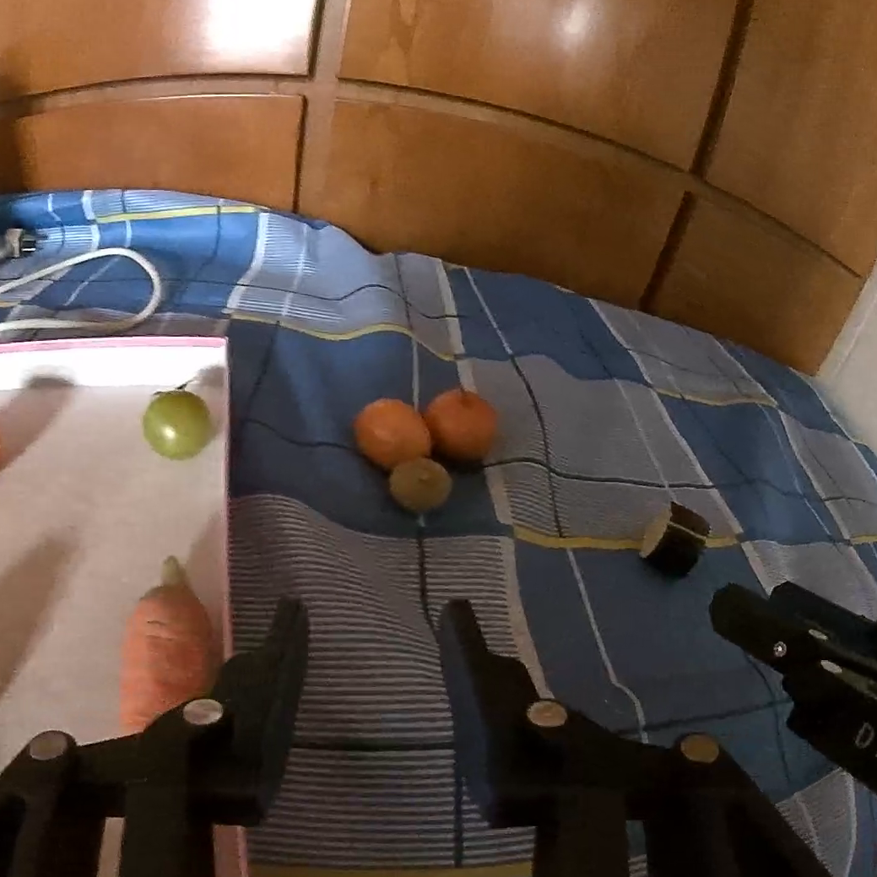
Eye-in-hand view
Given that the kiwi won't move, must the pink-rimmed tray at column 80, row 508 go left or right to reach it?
Right
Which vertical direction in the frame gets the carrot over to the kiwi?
Up
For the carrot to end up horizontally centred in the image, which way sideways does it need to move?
Right
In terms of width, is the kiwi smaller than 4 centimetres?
Yep
